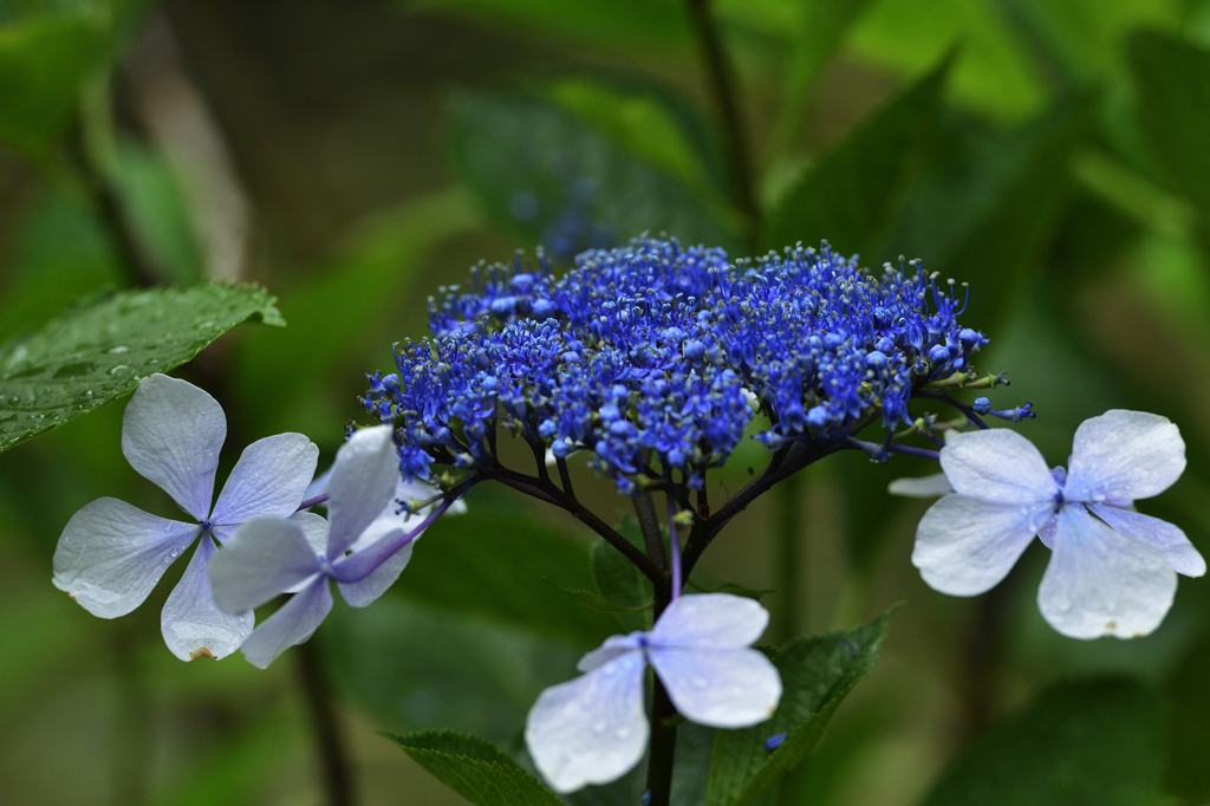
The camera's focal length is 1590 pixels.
The distance separating the cluster of blue florets at pixel 668,359 and the white sterile floret at pixel 150,544 is roughly 5.8 cm.
Judging by eye, the white sterile floret at pixel 150,544 is 16.8 cm from the camera.
Straight-line distance, the small green leaf behind flower at pixel 795,712 to the pale lavender sepal at pixel 175,440: 7.4 cm.
Along the depth axis, the small green leaf behind flower at pixel 795,712 lies beyond the spot at 753,693 by 3.6 cm.
The z-distance from the camera to the pale lavender sepal at pixel 175,440 is 16.9 cm.
The distance between the lens and the cluster of blue florets is 16.2 cm.
Looking through the camera, the spot at 750,346 is about 16.2 cm away.
The distance of the spot at 129,565 from the spot at 158,534 is about 0.4 cm.
